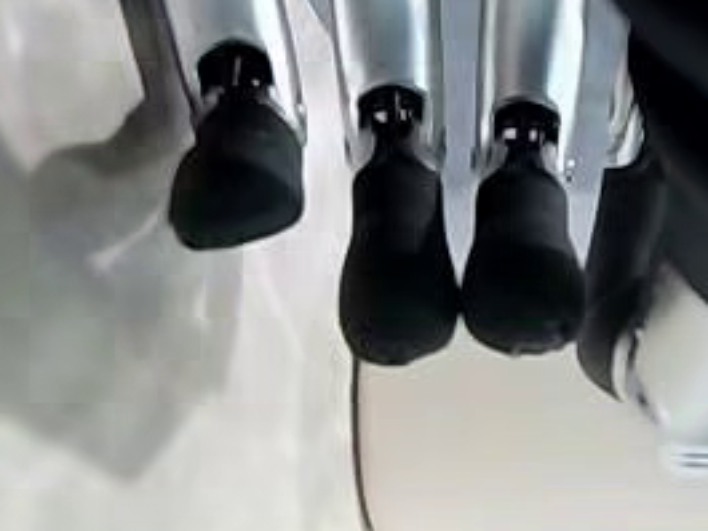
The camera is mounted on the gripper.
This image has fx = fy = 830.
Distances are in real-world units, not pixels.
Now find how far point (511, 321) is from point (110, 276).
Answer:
approx. 54 mm
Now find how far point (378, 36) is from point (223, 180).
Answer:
approx. 43 mm
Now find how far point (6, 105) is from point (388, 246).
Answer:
approx. 63 mm
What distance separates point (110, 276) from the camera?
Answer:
approx. 100 mm
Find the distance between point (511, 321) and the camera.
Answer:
approx. 119 mm
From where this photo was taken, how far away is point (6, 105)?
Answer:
approx. 81 mm
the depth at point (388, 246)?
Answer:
approx. 130 mm
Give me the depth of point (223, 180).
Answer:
approx. 113 mm
